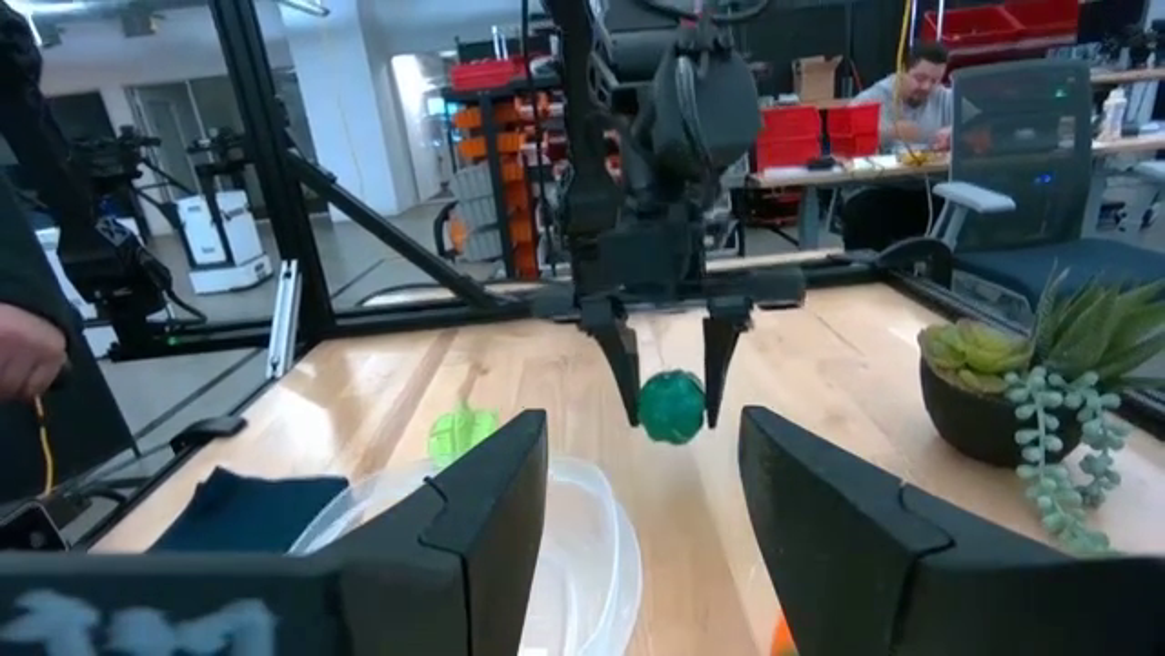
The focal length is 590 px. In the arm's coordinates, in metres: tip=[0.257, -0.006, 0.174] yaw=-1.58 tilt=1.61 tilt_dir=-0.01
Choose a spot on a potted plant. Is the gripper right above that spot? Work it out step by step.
Potted plant: at (1022, 390)
Spot straight below the gripper: below the image
Offset right in the image ≈ 0.230 m
Offset up in the image ≈ 0.212 m
Image right, in the arm's axes = (cos(yaw), sin(yaw)) = (cos(-1.58), sin(-1.58)) = (-0.009, -1.000)
Image up, in the arm's axes = (-sin(yaw), cos(yaw)) = (1.000, -0.009)
Move = offset right × image right + offset up × image up = 0.230 × (-0.009, -1.000) + 0.212 × (1.000, -0.009) = (0.210, -0.232) m
Goal = tip + move = (0.257, -0.006) + (0.210, -0.232) = (0.467, -0.238) m
Length of the move = √(0.210² + (-0.232)²) = 0.313 m
Lined up (within 0.02 m)? 0.313 ≥ 0.02, so no
